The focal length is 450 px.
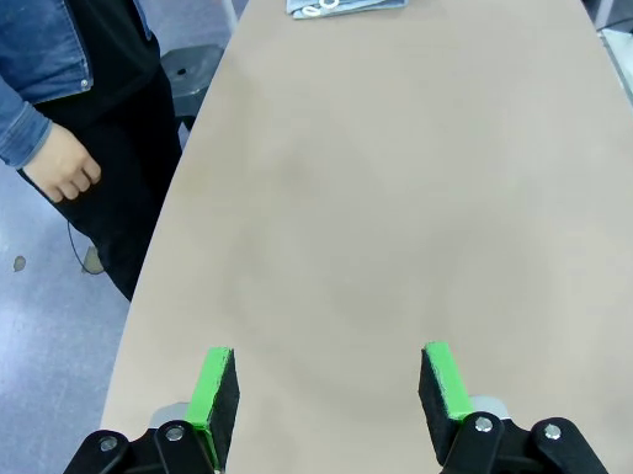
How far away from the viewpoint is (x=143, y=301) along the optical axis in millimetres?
455

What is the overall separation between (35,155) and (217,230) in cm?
30.1

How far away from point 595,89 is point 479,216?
29.3 centimetres

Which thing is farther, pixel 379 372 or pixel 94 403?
pixel 94 403

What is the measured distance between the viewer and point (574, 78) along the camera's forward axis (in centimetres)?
52.7

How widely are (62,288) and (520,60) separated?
5.508 ft

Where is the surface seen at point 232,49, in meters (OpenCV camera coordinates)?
(-0.133, -0.293, 0.653)

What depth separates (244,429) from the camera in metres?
0.375

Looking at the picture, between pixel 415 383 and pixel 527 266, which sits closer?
pixel 415 383

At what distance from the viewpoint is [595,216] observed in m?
0.423

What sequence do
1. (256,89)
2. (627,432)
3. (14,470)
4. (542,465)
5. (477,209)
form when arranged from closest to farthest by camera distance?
1. (542,465)
2. (627,432)
3. (477,209)
4. (256,89)
5. (14,470)

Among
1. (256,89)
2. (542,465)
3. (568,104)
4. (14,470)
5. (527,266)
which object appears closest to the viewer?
(542,465)

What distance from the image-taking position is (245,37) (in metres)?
0.665

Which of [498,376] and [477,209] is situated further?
[477,209]

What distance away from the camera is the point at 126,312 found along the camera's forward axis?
4.781ft

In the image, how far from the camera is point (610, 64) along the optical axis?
536 millimetres

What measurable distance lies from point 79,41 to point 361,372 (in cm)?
58.1

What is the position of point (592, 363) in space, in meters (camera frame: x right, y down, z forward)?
(0.258, 0.118, 0.350)

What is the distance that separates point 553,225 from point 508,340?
0.456 feet

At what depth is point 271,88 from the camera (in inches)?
23.14

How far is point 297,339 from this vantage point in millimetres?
410

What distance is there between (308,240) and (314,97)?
21.3 cm

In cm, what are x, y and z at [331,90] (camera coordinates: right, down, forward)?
(2.0, -19.3, 56.7)
